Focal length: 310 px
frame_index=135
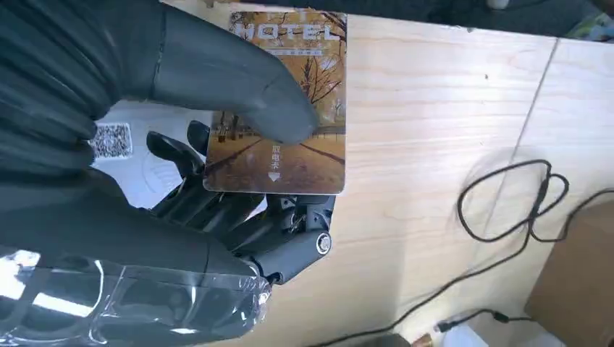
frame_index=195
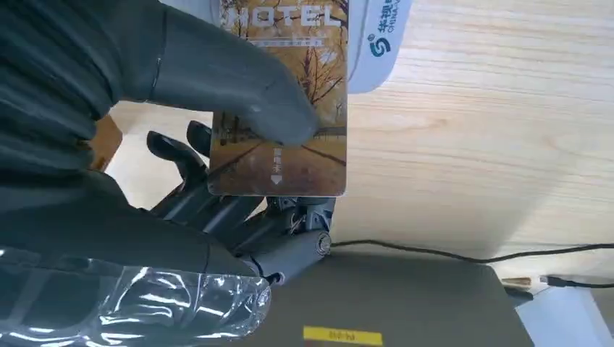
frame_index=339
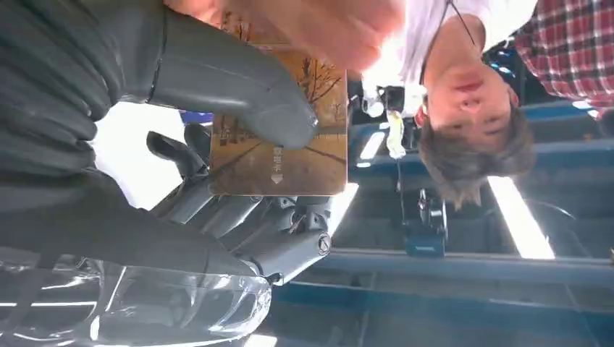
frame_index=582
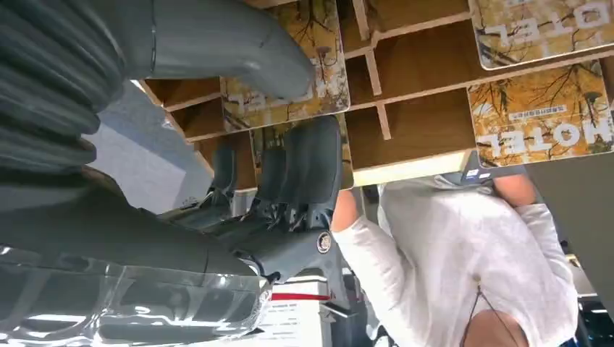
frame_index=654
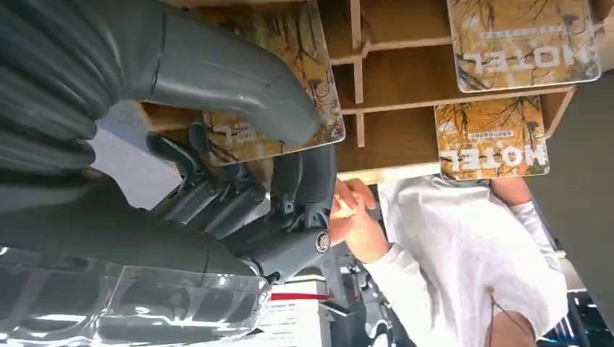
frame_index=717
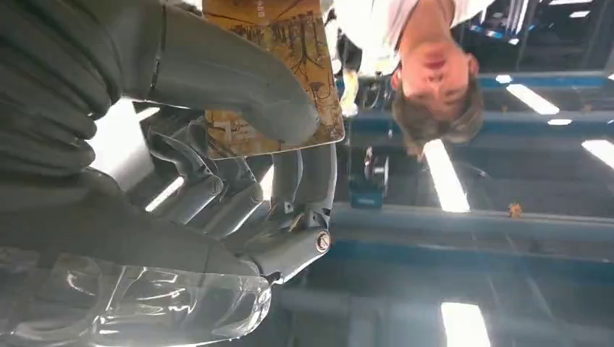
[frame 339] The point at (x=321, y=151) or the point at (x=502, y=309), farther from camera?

The point at (x=502, y=309).

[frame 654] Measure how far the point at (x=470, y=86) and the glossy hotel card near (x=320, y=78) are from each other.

5.7 cm.

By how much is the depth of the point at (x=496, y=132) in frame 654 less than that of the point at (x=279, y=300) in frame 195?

19.3 cm.

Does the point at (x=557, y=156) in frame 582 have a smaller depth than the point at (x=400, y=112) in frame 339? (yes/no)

Yes.

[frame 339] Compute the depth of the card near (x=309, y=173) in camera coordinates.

12.2 cm.

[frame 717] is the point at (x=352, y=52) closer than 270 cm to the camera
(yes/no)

Yes.

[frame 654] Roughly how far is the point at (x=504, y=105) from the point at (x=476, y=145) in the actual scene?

2.3 cm.

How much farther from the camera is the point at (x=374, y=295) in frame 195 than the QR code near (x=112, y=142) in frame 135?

12.5 cm.

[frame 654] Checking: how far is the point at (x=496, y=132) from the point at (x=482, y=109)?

1.3 cm.

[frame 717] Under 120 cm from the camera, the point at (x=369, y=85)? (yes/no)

No.

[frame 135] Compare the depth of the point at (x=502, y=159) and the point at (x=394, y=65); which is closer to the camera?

The point at (x=394, y=65).

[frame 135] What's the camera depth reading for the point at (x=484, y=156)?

35.2 cm.

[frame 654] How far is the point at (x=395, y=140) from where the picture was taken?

17.4 cm.

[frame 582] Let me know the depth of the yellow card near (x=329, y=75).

12.3 cm.

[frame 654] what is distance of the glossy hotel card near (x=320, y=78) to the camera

12.3 cm.

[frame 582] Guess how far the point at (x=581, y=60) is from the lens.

12.4 cm.

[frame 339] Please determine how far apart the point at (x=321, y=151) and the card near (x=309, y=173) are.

1.0 cm.

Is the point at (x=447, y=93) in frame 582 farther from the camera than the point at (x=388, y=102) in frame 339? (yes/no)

No.

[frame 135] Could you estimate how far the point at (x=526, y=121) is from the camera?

35.1 cm.

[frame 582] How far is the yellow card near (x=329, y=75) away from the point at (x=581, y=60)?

10.1 cm.

